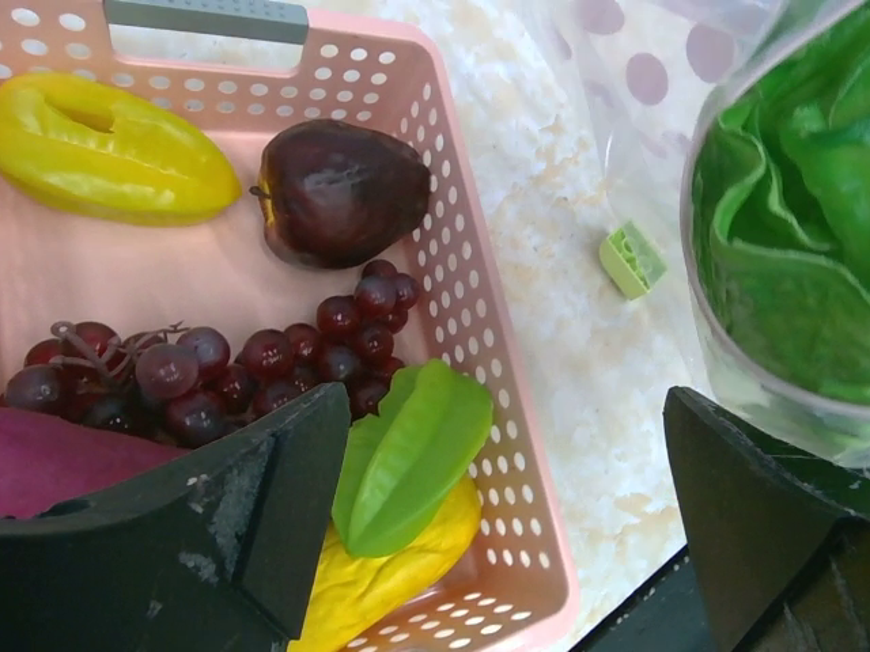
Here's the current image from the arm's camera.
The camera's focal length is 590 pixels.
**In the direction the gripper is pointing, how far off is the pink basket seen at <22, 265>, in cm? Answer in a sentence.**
Projected onto the approach axis, the distance from the fingertips to the pink basket seen at <22, 265> comes to 10.5 cm.

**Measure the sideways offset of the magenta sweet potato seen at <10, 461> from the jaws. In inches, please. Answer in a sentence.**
To line the gripper up with the magenta sweet potato seen at <10, 461>, it needs to move 5.5 in to the left.

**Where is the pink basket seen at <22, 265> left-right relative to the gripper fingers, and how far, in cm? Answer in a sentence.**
Compared with the fingertips, the pink basket seen at <22, 265> sits off to the side by 21.4 cm to the left.

